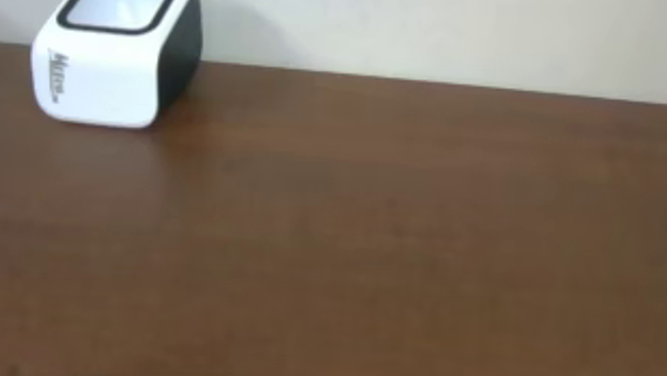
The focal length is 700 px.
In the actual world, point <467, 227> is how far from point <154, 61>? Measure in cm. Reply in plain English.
The 3D distance between point <467, 227> and point <154, 61> comes to 24.9 cm.
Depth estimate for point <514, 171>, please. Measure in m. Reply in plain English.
The estimated depth of point <514, 171> from the camera is 0.489 m.
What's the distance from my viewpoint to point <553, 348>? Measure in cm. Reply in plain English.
Point <553, 348> lies at roughly 34.0 cm from the camera.
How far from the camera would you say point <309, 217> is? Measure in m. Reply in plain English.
The camera is separated from point <309, 217> by 0.441 m.
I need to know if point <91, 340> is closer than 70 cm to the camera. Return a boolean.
True
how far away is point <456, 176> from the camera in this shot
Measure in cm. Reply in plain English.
The camera sees point <456, 176> at a depth of 48.6 cm.
